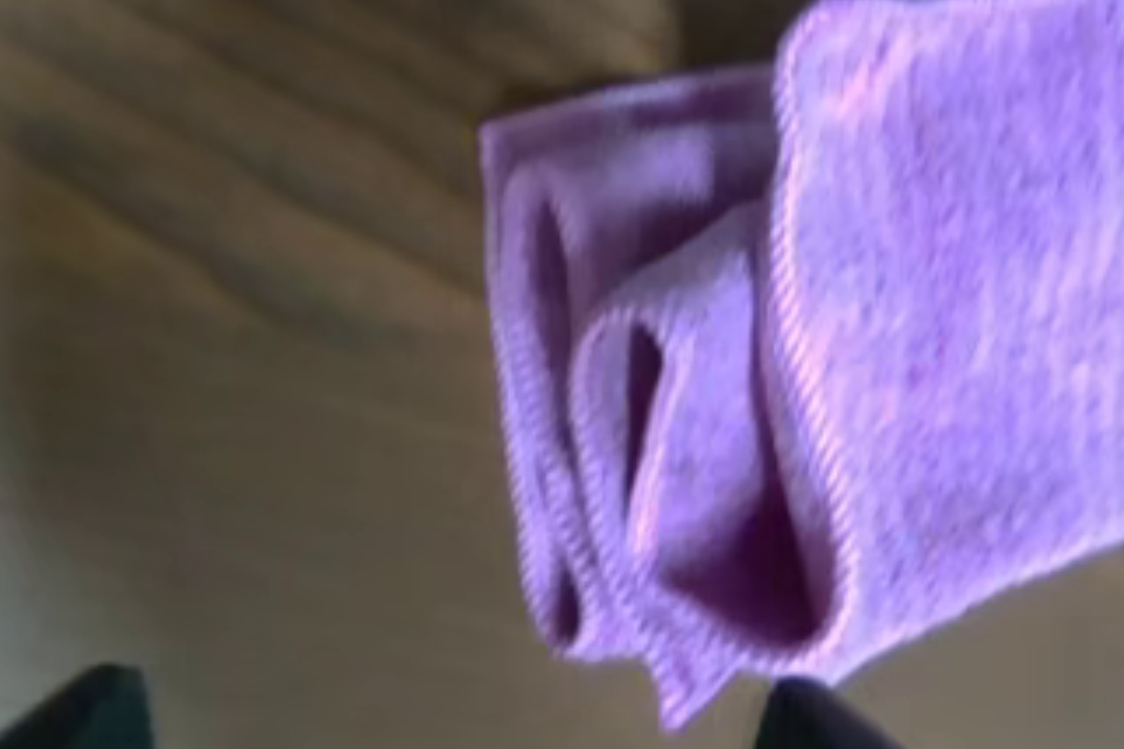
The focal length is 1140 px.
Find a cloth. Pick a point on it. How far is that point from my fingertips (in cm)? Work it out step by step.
Where the fingertips would meet: at (433, 726), depth ≈ 9.5 cm
Cloth: at (828, 239), depth ≈ 19.0 cm
Forward = object depth − fingertip depth = 19.0 − 9.5 = 9.5 cm
Right of the fingertips ≈ 6.5 cm
Down from the fingertips ≈ -4.8 cm
Total distance = √(forward² + right² + down²) = √(9.5² + 6.5² + (-4.8)²) = 12.5 cm
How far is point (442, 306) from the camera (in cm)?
20.9
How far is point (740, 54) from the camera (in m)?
0.237
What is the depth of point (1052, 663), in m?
0.288
